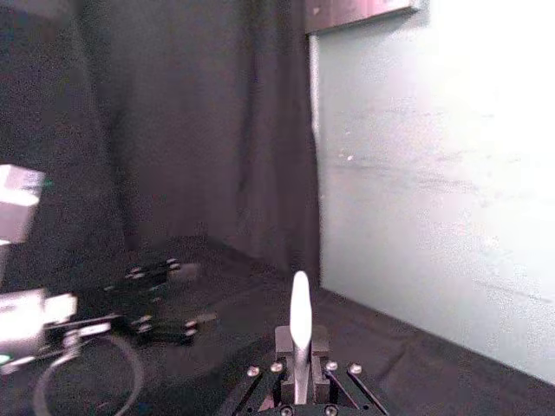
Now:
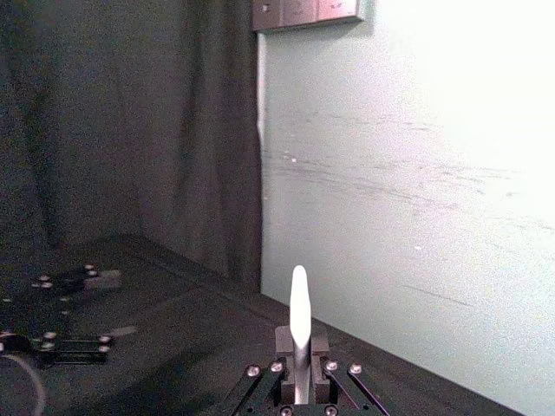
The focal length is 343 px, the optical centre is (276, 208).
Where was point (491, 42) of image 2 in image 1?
out of view
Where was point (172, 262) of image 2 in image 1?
[238, 258]
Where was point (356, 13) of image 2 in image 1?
[410, 4]
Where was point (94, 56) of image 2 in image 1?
[163, 71]
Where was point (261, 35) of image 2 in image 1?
[313, 36]
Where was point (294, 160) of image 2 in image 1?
[350, 158]
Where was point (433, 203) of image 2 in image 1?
[502, 192]
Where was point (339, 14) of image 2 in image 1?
[392, 7]
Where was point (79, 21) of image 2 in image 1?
[150, 41]
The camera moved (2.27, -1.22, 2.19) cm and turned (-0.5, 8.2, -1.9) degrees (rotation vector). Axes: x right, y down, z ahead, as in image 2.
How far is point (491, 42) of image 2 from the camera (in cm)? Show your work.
In image 1: out of view, so can't triangulate
Depth ≈ 55.4 cm
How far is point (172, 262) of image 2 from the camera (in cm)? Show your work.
In image 1: (238, 258)
Lens distortion: small
Corrected for the turn = (238, 258) rotated by (0.5, -8.2, 1.9) degrees = (186, 254)
Shift in x = 186 - 172 = 14 px
Pixels from centre = 186 - 276 = -90 px
Depth = (focal length · move right - pixels from centre · move ahead) / shift = (343 · 2.27 - (-90) · 2.19) / 14 = (778.61 - (-197.1)) / 14 = 975.71 / 14 = 69.7 cm
